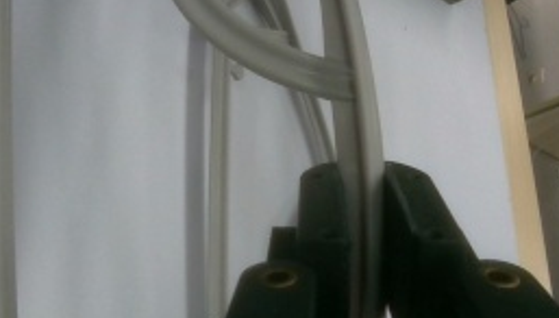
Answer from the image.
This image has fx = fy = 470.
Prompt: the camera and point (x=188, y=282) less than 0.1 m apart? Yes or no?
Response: no

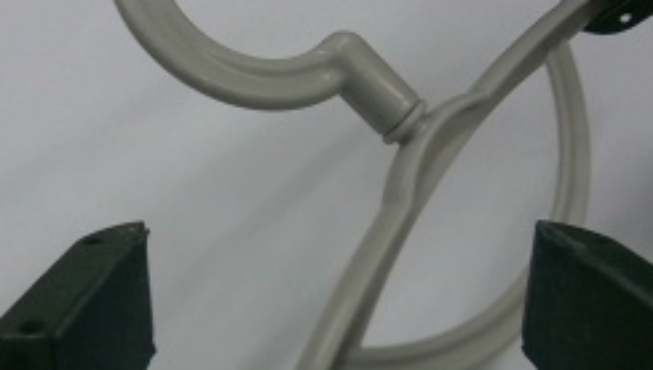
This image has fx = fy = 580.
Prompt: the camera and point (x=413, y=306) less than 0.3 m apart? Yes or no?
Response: yes

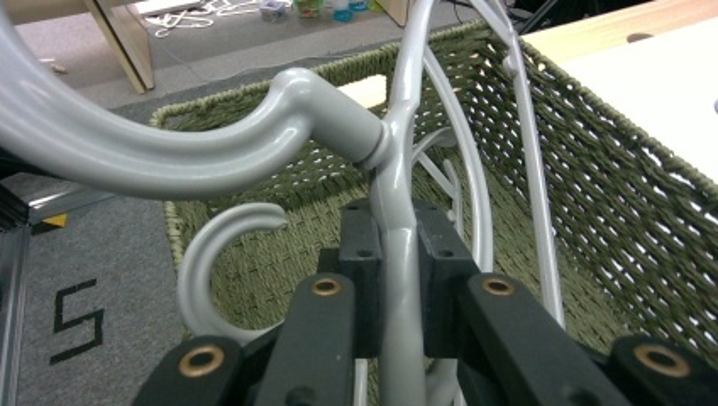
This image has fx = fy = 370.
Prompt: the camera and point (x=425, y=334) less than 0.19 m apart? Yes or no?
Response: yes

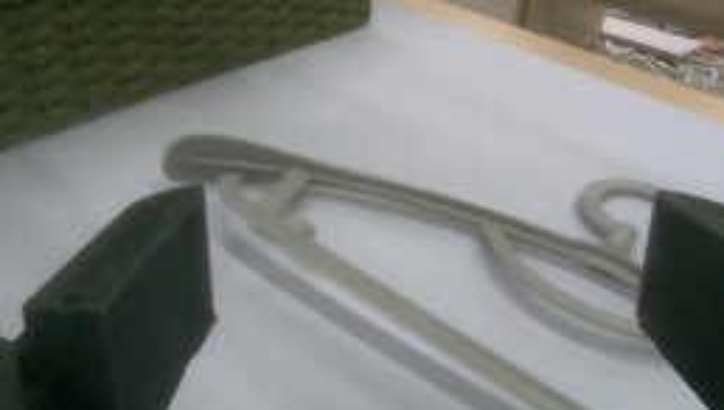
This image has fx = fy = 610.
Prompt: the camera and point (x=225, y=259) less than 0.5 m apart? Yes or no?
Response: yes

